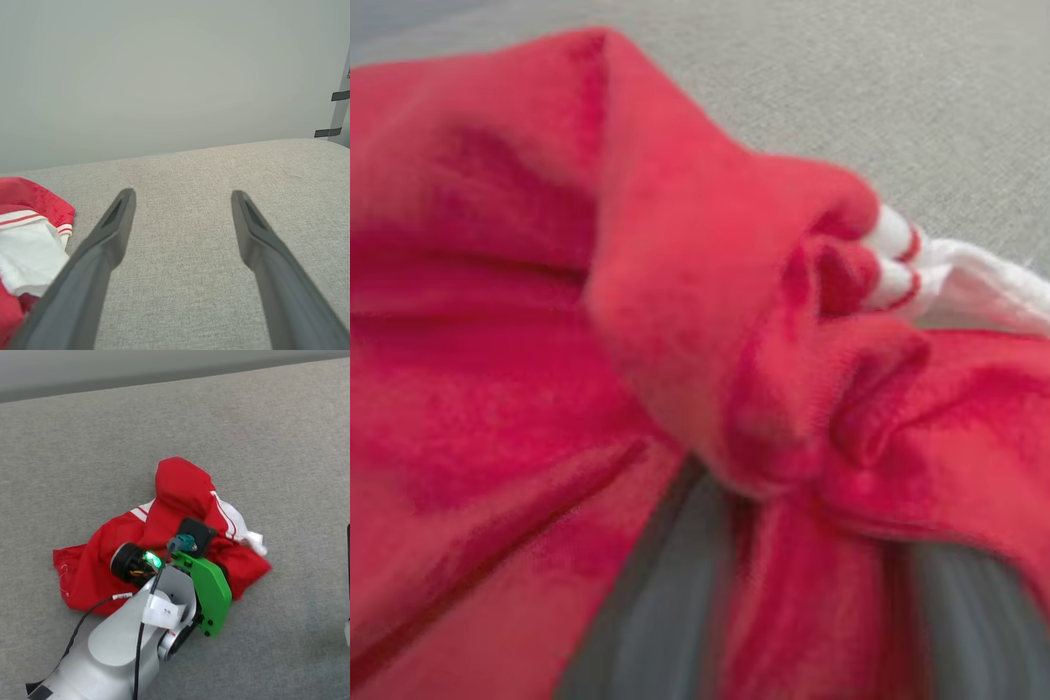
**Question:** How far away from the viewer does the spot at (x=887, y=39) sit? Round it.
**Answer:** 0.26 m.

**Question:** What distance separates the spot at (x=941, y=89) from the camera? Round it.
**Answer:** 0.24 m.

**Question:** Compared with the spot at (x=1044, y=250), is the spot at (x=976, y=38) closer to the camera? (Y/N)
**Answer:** N.

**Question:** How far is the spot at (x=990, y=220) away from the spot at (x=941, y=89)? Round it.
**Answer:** 0.10 m.

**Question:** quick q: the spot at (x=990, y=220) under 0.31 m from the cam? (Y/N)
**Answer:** Y.

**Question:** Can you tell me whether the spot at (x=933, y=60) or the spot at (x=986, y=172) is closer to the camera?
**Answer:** The spot at (x=986, y=172).

